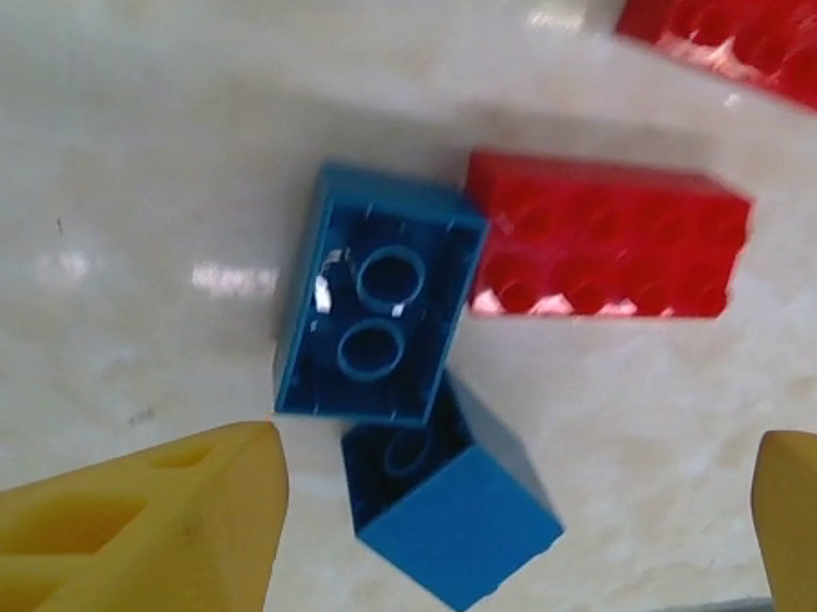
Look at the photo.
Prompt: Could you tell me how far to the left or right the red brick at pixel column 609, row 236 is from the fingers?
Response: From here, 0.7 in to the right.

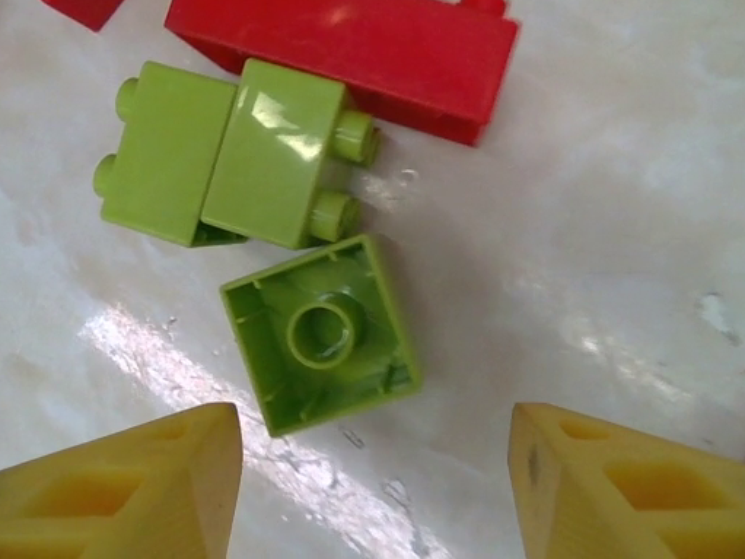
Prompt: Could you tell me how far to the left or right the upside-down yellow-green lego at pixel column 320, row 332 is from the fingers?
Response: From here, 0.5 in to the left.

